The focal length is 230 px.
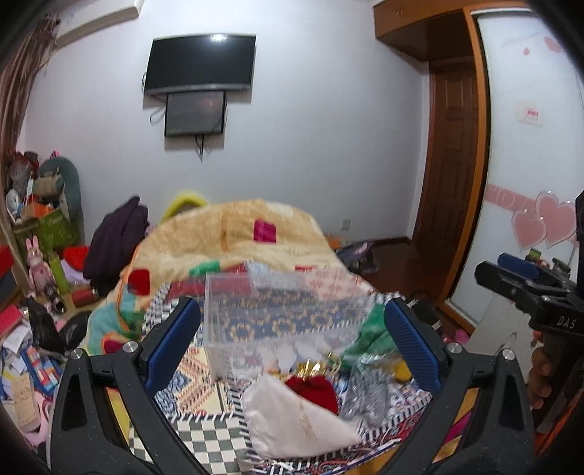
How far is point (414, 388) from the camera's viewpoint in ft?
0.783

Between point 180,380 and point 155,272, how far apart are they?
1.467 ft

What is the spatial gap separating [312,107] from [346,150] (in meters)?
0.448

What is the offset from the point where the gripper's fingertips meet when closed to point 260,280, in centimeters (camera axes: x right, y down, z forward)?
(-5.5, 4.4, 26.0)

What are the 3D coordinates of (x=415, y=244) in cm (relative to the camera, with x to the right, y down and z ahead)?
(134.1, 9.0, 216.9)

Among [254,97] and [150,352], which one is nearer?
[150,352]

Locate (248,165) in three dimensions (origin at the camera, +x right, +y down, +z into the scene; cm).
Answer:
(-30.5, -49.2, 149.5)

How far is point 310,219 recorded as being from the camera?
951 mm

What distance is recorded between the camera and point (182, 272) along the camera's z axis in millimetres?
600

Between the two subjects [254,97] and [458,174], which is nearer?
[254,97]

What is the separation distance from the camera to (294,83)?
1.355 m

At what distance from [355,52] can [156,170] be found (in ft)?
5.980

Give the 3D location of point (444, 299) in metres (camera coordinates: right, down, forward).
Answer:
(1.000, 0.418, 1.179)

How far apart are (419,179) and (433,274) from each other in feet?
3.248

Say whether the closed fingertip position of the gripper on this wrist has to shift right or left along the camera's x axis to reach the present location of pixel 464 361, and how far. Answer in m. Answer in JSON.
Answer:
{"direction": "right", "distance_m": 0.063}

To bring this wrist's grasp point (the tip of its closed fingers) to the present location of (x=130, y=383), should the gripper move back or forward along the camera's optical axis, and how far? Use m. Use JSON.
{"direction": "back", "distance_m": 0.086}

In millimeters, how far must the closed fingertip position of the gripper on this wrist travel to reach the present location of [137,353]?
91

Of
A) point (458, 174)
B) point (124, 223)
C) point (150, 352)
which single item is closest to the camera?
point (150, 352)

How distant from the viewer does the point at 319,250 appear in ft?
2.712

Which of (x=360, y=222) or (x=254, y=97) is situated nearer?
(x=254, y=97)

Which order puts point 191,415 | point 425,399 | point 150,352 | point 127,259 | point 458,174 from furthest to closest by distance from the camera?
1. point 458,174
2. point 127,259
3. point 425,399
4. point 191,415
5. point 150,352

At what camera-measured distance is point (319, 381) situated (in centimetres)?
21.2

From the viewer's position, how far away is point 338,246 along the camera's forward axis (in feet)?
5.186

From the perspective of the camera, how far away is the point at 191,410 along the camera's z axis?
18.7 cm

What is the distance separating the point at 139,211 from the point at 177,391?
33.33 inches

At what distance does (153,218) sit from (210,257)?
1.030 metres

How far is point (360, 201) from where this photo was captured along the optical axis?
191.4 centimetres
